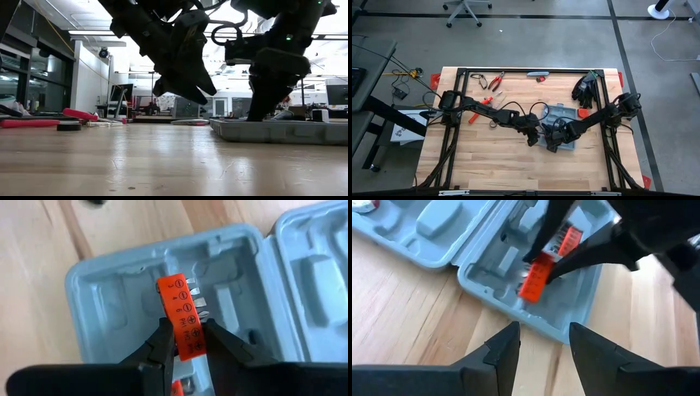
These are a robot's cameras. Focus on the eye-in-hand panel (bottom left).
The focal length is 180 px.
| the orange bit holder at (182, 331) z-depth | 94 mm |
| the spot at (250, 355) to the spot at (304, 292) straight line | 98 mm |
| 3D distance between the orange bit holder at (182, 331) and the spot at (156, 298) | 40 mm |
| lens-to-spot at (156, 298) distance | 126 mm |
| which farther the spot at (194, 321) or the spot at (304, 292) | the spot at (304, 292) |
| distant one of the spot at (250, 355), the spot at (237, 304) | the spot at (237, 304) |
